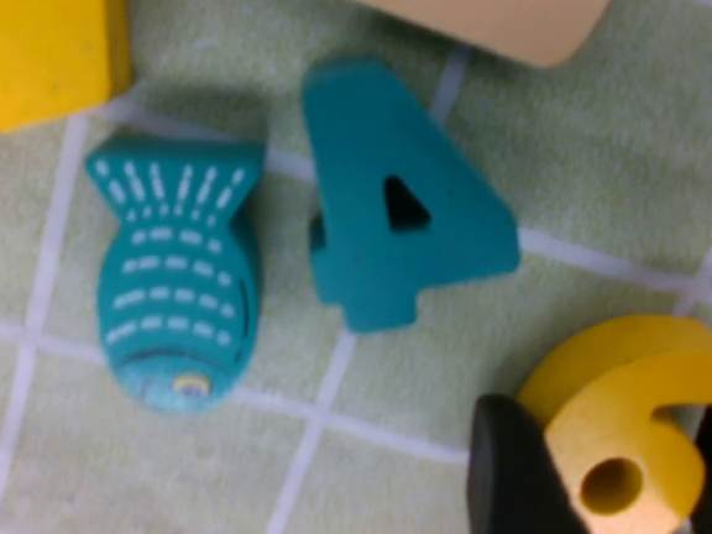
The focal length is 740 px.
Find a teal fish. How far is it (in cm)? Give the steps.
Location: (176, 275)
Edge pixels: (167, 407), (175, 139)
Apparent size = √((175 - 167)² + (407 - 139)²) = 268 px
True size ≈ 4.4 cm
Distance from the camera = focal length · true size / apparent size = 740 · 4.4 / 268 = 12.1 cm
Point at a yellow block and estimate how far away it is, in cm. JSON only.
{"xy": [14, 29], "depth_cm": 10.2}
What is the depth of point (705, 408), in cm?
11.7
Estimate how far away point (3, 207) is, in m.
0.127
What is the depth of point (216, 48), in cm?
11.7
